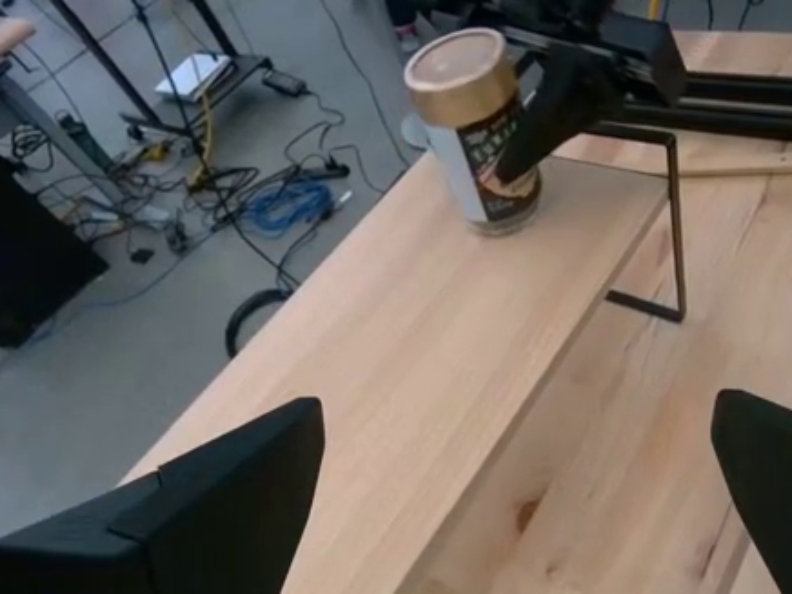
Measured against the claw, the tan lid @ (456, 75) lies left.
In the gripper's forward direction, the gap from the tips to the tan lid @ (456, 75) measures 9.5 in.
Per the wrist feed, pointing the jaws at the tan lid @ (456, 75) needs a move up.
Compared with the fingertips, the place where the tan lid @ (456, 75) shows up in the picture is higher.
